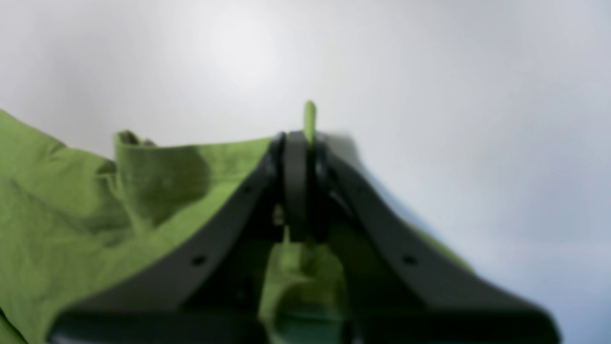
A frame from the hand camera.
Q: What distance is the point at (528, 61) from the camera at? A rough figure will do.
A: approx. 104mm
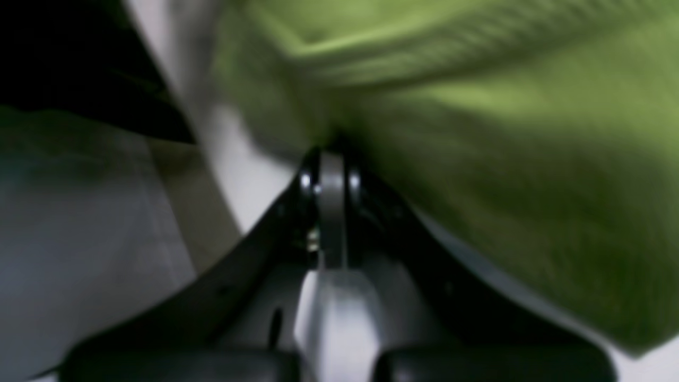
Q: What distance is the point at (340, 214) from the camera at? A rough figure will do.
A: approx. 94mm
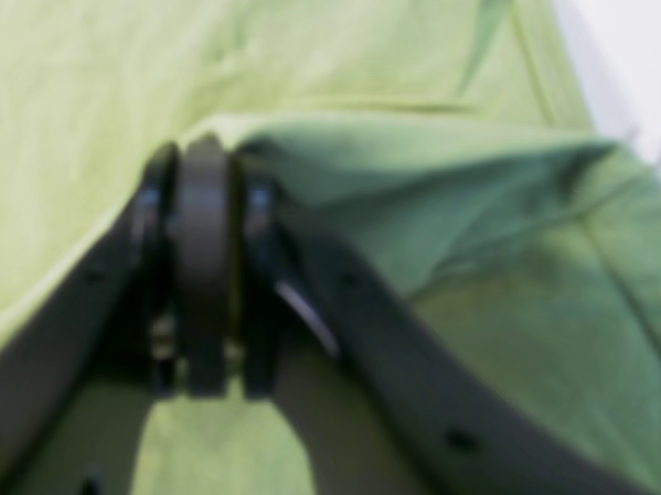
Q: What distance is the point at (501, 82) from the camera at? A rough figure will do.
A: approx. 181mm
